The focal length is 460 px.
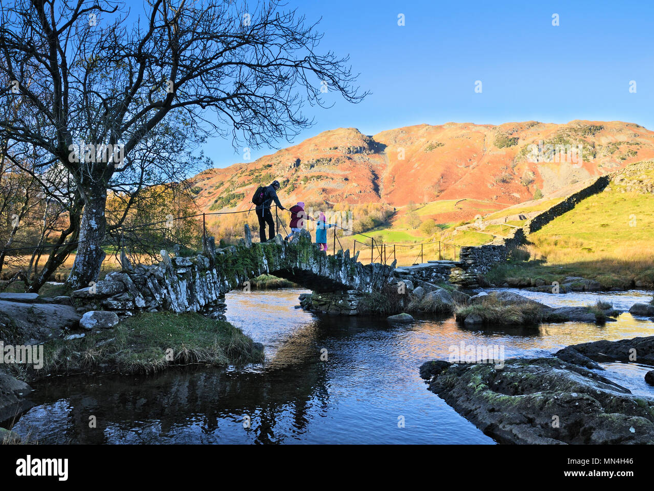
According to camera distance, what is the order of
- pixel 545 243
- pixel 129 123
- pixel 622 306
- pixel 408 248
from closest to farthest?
1. pixel 129 123
2. pixel 622 306
3. pixel 545 243
4. pixel 408 248

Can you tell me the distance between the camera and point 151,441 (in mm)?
6841

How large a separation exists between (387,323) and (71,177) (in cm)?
1261

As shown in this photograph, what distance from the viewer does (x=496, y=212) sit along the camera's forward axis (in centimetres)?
5749

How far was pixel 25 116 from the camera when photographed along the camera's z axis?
41.5ft

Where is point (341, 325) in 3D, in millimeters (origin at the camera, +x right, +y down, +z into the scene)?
(582, 3260, 18534)

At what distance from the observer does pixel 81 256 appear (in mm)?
12107

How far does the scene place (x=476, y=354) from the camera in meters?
12.8

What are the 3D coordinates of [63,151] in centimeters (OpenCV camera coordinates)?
(-660, -235, 1140)

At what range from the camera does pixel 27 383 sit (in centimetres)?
893

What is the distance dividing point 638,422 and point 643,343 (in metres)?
7.24

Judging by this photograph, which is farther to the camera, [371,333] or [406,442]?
[371,333]

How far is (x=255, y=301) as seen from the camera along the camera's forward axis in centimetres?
2514

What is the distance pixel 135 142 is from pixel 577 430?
38.7 ft

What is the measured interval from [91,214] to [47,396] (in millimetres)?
5165

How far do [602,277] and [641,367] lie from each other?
19681 millimetres

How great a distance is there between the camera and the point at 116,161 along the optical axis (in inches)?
474

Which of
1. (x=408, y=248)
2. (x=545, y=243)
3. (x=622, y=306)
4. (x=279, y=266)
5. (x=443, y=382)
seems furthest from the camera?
(x=408, y=248)

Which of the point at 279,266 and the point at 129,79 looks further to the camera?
the point at 279,266

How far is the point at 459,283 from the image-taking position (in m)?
30.9

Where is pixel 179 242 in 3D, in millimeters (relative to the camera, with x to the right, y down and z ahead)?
(-5052, -103, 15646)

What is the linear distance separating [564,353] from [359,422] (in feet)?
22.6

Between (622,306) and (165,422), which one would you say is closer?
(165,422)
